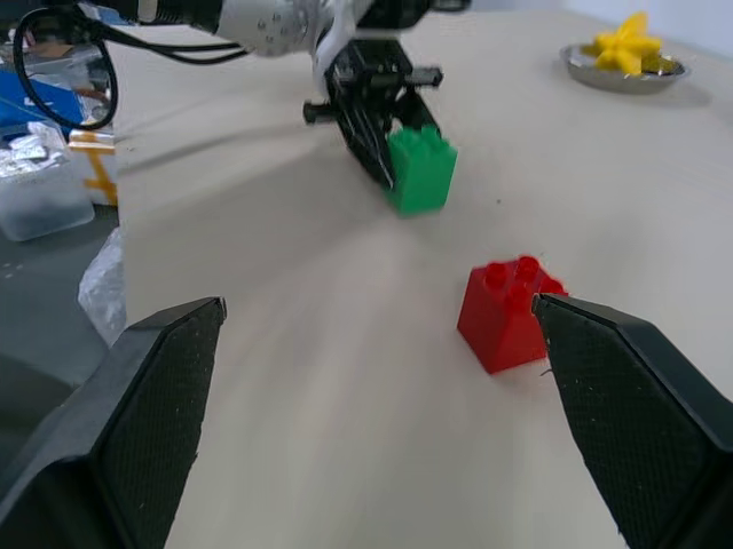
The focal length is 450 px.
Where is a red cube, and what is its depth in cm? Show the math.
Position in the image: (497, 323)
Opposite edges: (496, 262), (528, 360)
Apparent size = √((528 - 496)² + (360 - 262)²) = 103 px
True size ≈ 4.6 cm
Distance = focal length · true size / apparent size = 450 · 4.6 / 103 = 20.1 cm
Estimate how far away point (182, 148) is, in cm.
35.6
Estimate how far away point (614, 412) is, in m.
0.073
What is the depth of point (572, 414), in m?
0.087
